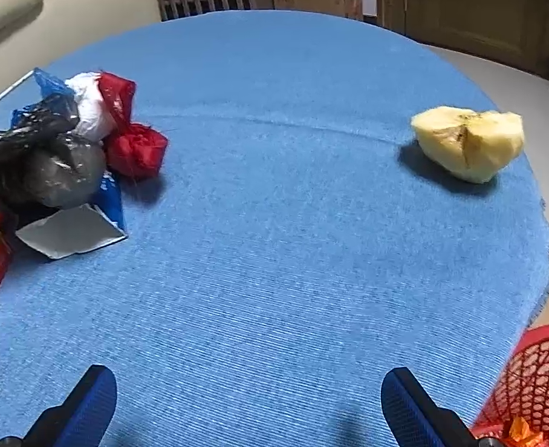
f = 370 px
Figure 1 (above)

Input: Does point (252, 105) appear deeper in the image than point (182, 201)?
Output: Yes.
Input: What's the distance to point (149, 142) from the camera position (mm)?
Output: About 239 mm from the camera.
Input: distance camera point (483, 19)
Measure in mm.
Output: Approximately 1875 mm.
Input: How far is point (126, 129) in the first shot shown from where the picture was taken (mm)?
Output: I'd say 241 mm.
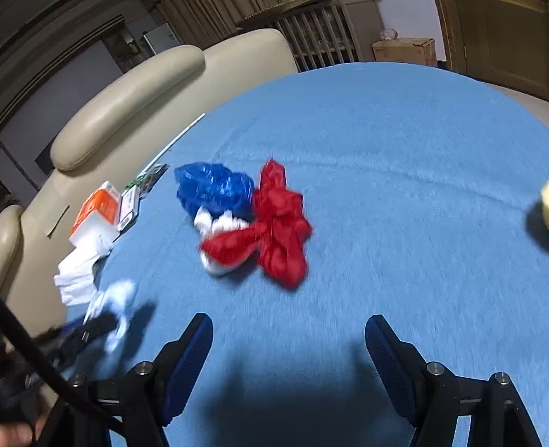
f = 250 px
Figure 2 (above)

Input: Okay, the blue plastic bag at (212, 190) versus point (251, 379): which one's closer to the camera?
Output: It's point (251, 379).
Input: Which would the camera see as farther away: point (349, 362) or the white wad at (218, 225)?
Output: The farther one is the white wad at (218, 225).
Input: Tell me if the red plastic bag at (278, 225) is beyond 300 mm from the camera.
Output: No.
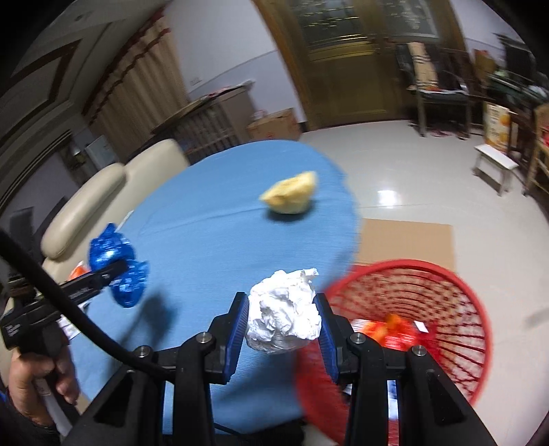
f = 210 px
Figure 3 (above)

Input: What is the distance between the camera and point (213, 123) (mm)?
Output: 1889 mm or so.
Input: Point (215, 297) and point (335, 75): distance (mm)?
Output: Approximately 2540 mm.
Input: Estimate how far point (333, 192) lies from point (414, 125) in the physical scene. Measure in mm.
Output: Around 2270 mm.
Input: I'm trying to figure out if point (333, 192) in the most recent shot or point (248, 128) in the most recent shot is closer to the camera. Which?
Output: Going with point (333, 192) in the most recent shot.
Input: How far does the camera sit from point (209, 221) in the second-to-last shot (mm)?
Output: 229 mm from the camera.
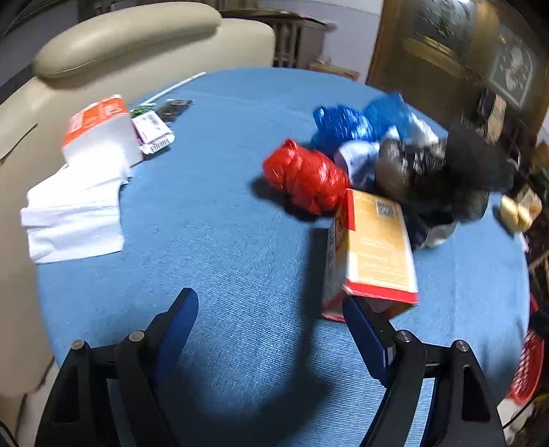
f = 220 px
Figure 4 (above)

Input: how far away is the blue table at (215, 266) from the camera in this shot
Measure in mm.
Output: Maybe 157 mm.
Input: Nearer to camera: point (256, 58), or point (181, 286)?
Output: The closer one is point (181, 286).
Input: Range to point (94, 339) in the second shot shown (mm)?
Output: Approximately 171 mm.
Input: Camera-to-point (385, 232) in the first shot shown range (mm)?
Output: It's about 217 mm away.
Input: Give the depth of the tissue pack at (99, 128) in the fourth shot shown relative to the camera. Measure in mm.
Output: I'd say 163 mm.
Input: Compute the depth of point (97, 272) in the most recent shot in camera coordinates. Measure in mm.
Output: Somewhere near 140 mm.
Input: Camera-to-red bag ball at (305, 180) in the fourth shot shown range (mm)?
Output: About 172 mm.
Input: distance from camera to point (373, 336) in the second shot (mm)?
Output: The depth is 98 mm.
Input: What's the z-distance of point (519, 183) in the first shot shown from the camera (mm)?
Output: That's 244 mm.
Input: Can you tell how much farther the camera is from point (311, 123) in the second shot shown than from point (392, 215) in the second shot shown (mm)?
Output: Point (311, 123) in the second shot shown is 166 mm farther back.
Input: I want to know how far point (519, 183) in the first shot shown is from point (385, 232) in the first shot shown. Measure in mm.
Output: Straight line: 134 mm.
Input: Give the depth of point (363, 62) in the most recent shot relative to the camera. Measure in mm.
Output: Somewhere near 1808 mm.
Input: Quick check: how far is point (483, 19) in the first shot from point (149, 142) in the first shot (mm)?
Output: My estimate is 2540 mm.
